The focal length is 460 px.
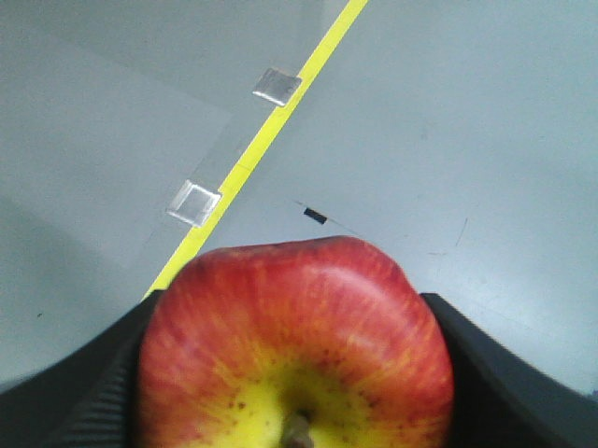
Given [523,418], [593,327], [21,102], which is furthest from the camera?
[21,102]

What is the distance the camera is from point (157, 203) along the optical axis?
4.131 feet

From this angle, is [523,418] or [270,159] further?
[270,159]

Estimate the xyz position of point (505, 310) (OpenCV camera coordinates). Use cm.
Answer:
(47.3, 23.4, 105.7)

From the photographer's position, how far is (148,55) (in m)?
1.496

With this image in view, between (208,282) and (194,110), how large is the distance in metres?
1.354

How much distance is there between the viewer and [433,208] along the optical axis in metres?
1.179

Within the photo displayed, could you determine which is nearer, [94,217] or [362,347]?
[362,347]

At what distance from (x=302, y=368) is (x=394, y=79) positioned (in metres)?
1.362

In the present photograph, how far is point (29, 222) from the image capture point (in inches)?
50.10

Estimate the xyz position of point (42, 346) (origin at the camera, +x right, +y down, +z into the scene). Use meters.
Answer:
(-0.616, 0.336, 1.123)

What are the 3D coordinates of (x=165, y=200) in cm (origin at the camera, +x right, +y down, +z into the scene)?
(-36.0, -2.1, 126.2)

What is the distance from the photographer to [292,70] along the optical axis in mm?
1414

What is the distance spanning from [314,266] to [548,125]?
135.2 centimetres

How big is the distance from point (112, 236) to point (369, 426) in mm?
1244

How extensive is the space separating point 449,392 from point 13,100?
66.82 inches

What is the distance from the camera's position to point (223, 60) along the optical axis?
1457 millimetres

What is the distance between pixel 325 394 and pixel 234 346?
22 mm

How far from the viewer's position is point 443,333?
102 millimetres

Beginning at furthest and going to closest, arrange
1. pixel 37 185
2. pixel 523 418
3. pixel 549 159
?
pixel 37 185, pixel 549 159, pixel 523 418

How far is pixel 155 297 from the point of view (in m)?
0.111

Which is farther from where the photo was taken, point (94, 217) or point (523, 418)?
point (94, 217)

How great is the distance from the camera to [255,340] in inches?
3.65
